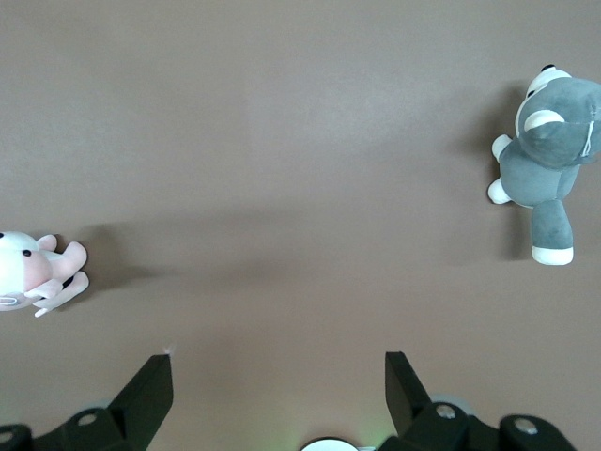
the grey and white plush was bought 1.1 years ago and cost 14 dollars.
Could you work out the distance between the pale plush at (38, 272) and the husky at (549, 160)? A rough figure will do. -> about 73 centimeters
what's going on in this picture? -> a robot gripper with two black fingers is over a plain brownish-grey surface, with a grey and white stuffed animal on the right and a white and pink one partly cut off on the left.
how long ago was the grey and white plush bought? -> it was bought 1.1 years ago.
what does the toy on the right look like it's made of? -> it looks like it's made of soft plush fabric with stuffing inside.
